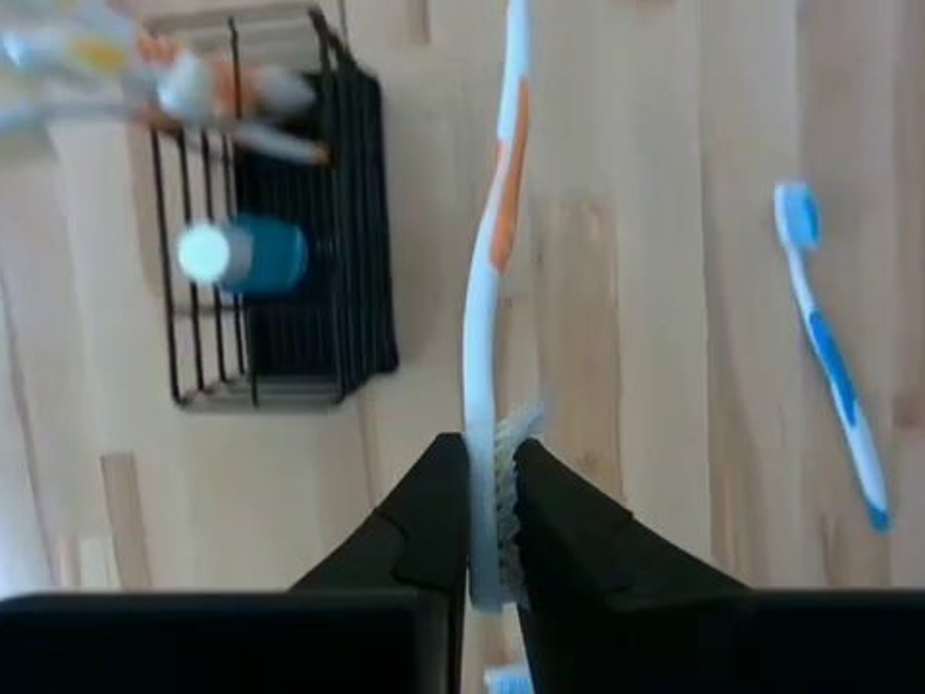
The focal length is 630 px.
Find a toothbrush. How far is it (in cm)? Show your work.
Pixel: (794, 195)
Opposite edges: (788, 181), (873, 527)
Span in pixels = √((873 - 788)² + (527 - 181)²) = 356 px
True span ≈ 18.4 cm
Depth = focal length × true span / span in pixels = 630 × 18.4 / 356 = 32.6 cm
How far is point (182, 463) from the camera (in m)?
0.37
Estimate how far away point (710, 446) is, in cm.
32.8
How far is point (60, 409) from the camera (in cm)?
37.2
